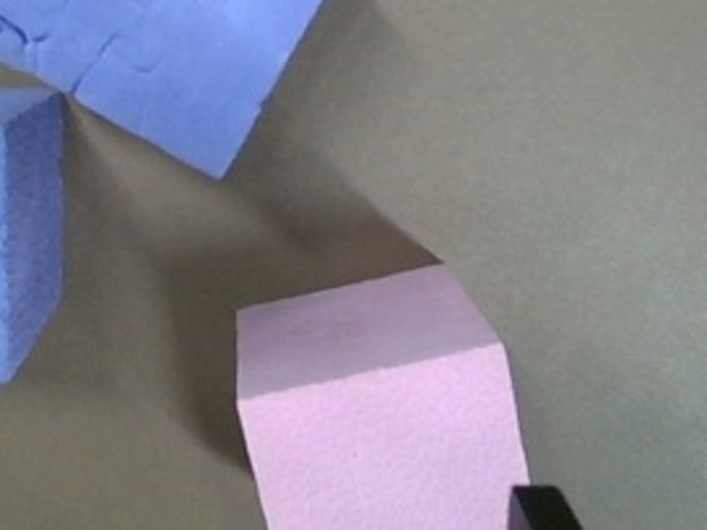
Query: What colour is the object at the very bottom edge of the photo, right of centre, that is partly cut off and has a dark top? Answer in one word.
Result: Black
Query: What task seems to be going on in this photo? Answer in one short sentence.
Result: A gripper seems to be handling or approaching blocks on a flat surface.
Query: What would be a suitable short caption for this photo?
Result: Pink and blue blocks on a plain surface
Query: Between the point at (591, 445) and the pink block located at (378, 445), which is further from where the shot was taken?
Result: point at (591, 445)
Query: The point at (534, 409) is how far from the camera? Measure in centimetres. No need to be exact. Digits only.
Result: 30
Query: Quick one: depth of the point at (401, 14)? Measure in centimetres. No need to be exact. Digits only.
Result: 26
